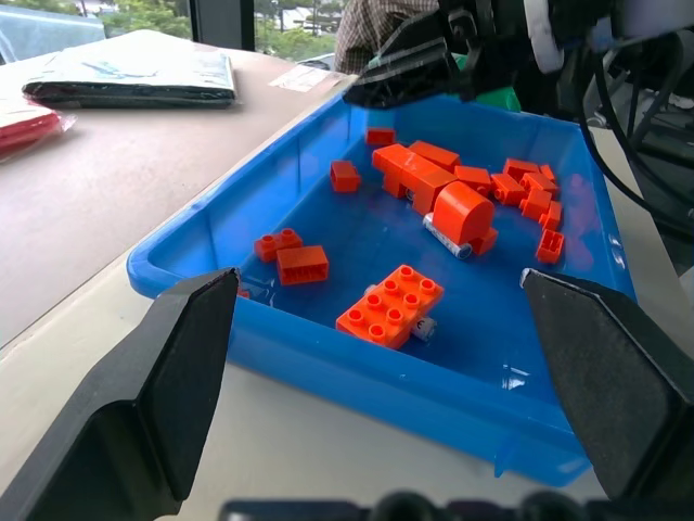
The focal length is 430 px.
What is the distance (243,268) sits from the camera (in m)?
0.27

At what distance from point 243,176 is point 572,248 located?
22.7 cm

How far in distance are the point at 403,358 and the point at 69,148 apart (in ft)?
1.27

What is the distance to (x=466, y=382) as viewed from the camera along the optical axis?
156mm

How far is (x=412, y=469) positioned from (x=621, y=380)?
14.5 centimetres

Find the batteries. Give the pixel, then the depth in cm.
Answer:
[438, 234], 31.6 cm

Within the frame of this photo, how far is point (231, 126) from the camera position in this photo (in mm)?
474

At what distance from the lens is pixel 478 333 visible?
25.3cm

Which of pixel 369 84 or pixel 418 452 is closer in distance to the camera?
pixel 418 452

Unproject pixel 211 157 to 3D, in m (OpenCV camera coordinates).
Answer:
(-0.127, -0.095, 0.408)

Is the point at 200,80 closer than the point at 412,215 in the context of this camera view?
No

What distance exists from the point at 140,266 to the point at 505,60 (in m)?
0.22

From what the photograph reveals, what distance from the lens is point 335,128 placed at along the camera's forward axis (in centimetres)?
39.1

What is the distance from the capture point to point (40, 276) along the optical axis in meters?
0.26

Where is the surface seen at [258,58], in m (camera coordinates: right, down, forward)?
(-0.142, -0.324, 0.695)

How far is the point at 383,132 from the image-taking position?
0.44 metres

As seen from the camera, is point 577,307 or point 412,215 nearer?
point 577,307

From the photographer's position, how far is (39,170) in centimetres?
35.9
